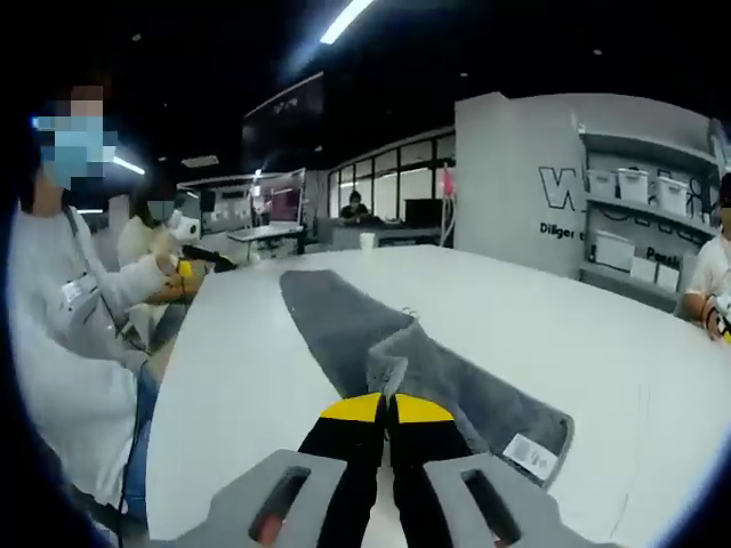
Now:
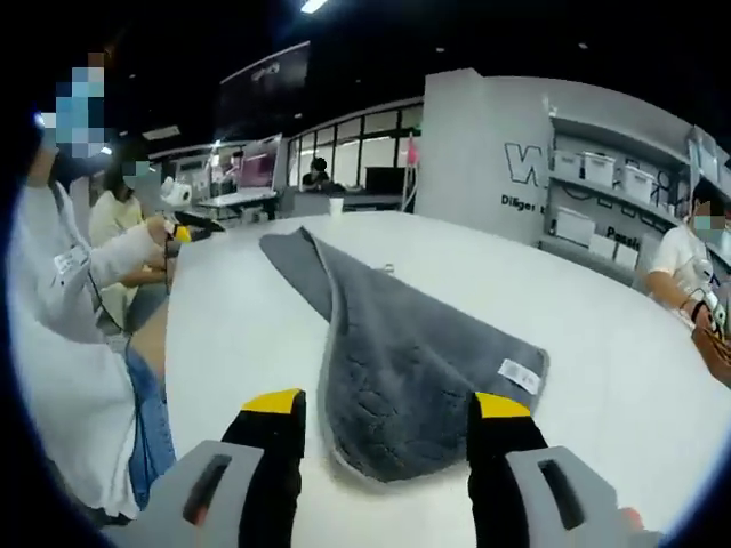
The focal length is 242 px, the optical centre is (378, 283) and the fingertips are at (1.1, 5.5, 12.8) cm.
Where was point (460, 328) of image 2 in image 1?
[474, 394]
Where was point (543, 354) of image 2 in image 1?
[567, 422]
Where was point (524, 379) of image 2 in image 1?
[535, 461]
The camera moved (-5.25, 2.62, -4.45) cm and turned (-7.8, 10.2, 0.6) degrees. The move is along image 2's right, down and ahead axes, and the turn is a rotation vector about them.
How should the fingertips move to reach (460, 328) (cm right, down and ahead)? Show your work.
Same point in image 1: (474, 394)
Lens distortion: too large to triangulate
Estimated depth ~ 31.6 cm
Right of the camera ~ 11.4 cm
Down from the camera ~ 6.2 cm
From the fingertips = (right, down, depth) - fingertips = (11.4, 6.2, 31.6) - (1.1, 5.5, 12.8) = (10.3, 0.7, 18.8) cm
Between the fingers? no
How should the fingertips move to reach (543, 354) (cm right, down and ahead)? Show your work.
Same point in image 1: (567, 422)
Lens distortion: too large to triangulate
Estimated depth ~ 25.6 cm
Right of the camera ~ 21.8 cm
Down from the camera ~ 9.4 cm
From the fingertips = (right, down, depth) - fingertips = (21.8, 9.4, 25.6) - (1.1, 5.5, 12.8) = (20.7, 3.9, 12.8) cm
Between the fingers? no
